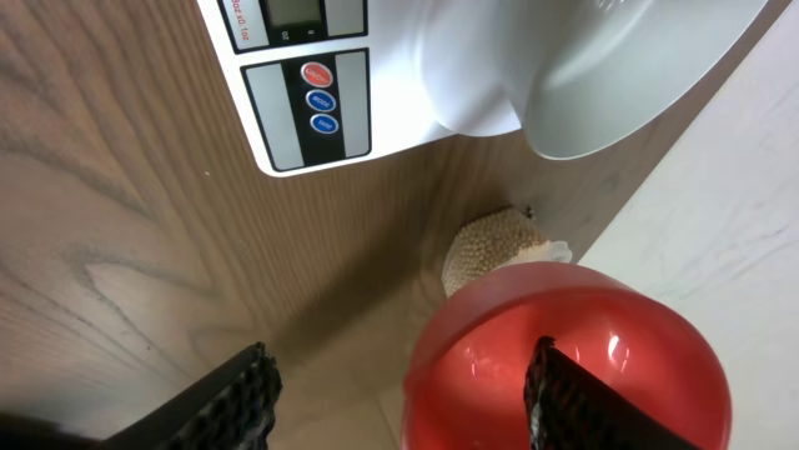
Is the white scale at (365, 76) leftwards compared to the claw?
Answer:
yes
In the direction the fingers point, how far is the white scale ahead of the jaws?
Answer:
0.132 m more.
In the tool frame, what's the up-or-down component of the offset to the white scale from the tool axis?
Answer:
Go 0.051 m up.
